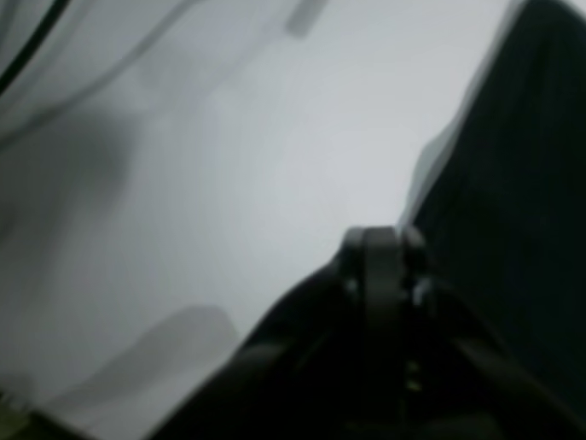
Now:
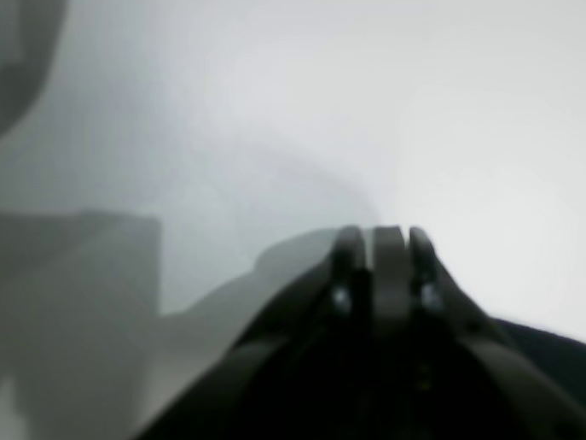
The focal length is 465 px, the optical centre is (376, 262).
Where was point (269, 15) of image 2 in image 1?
out of view
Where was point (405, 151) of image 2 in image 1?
out of view
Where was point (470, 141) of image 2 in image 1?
out of view
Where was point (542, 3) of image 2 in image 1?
out of view
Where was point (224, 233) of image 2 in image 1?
out of view
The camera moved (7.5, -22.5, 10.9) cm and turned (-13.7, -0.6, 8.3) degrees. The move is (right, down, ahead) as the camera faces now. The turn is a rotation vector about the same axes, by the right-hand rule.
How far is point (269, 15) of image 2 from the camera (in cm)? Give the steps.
Match in image 1: out of view, so can't triangulate
Depth by eye ≈ 12.1 cm
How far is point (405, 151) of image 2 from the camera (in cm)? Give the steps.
Match in image 1: out of view, so can't triangulate
Depth by eye ≈ 12.3 cm
